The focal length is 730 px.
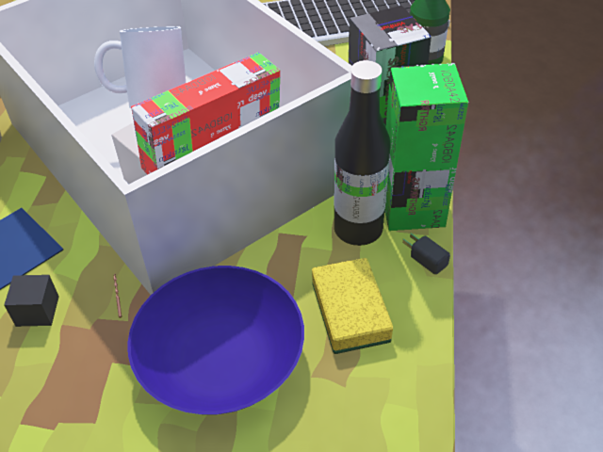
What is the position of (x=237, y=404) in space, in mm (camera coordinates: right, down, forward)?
(-62, 174, 713)

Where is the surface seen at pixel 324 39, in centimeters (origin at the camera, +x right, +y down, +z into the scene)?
(3.6, -29.1, 114.1)

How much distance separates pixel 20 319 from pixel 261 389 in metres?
0.28

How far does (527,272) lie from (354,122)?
3.568 ft

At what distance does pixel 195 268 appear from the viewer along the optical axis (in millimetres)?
839

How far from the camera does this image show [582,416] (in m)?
1.46

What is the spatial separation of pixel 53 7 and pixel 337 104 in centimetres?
42.3

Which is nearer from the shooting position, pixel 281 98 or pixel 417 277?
pixel 417 277

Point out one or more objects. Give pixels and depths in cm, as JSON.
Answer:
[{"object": "box", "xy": [423, 144], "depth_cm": 78.7}, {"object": "plug", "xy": [429, 253], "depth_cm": 83.1}]

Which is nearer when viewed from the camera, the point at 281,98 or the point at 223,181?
the point at 223,181

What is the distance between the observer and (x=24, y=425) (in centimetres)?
72.7

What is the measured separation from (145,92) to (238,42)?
165mm

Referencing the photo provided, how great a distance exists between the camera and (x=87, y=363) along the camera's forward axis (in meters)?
0.77

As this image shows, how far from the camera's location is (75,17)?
99.7 cm

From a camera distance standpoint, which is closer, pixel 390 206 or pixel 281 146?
pixel 281 146

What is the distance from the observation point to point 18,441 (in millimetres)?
716

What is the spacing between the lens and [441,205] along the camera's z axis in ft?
2.82

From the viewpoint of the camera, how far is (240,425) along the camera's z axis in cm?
72.2
